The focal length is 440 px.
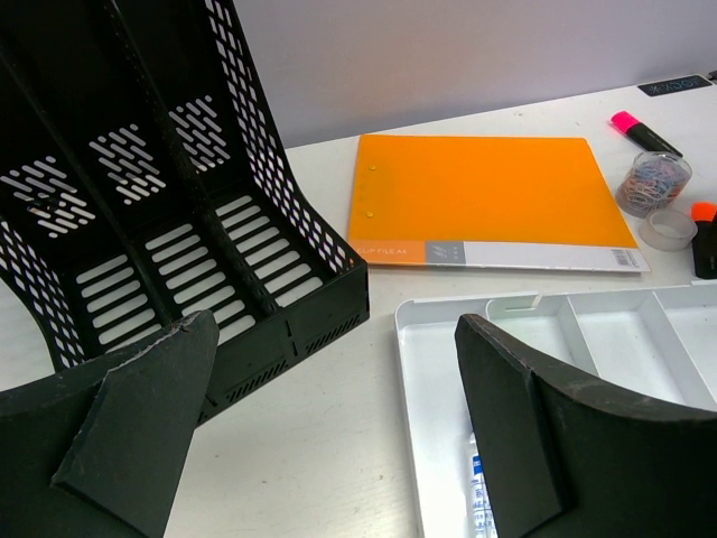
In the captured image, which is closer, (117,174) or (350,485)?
(350,485)

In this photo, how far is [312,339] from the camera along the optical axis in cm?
40.2

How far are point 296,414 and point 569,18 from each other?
61.2cm

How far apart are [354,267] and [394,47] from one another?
0.34 m

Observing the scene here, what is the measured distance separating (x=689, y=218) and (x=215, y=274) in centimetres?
53.0

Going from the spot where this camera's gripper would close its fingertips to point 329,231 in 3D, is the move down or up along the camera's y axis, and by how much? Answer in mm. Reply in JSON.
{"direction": "up", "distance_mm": 55}

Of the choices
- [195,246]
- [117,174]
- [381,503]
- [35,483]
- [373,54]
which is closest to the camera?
[35,483]

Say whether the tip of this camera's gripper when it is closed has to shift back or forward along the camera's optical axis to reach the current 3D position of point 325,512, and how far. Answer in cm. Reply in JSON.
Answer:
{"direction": "forward", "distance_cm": 18.8}

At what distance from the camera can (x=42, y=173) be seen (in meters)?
0.41

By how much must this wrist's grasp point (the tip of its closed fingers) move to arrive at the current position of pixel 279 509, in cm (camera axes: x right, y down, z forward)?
(-5.0, 16.7, 19.1)

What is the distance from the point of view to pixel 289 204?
47.4 cm

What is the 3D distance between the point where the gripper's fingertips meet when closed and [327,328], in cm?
26.0

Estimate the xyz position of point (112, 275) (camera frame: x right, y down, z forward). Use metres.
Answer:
(-0.266, 0.002, 0.490)

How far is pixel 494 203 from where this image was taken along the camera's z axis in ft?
1.73

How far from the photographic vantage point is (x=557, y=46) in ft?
2.01

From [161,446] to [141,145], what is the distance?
1.389 feet

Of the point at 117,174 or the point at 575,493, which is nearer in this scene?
the point at 575,493

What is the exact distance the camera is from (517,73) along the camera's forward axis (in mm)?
629

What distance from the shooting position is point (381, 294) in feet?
1.52

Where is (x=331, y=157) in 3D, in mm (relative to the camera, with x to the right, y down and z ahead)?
(-26, -160, 608)

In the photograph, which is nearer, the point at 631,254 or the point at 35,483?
the point at 35,483

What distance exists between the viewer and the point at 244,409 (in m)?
0.39

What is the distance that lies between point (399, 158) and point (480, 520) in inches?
16.97

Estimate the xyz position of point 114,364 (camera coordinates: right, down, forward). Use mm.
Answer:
(-51, 20, 95)

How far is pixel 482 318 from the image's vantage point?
5.29 inches

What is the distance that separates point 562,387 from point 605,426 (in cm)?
2.1

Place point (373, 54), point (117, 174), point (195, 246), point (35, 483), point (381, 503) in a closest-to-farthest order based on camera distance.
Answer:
point (35, 483), point (381, 503), point (117, 174), point (195, 246), point (373, 54)
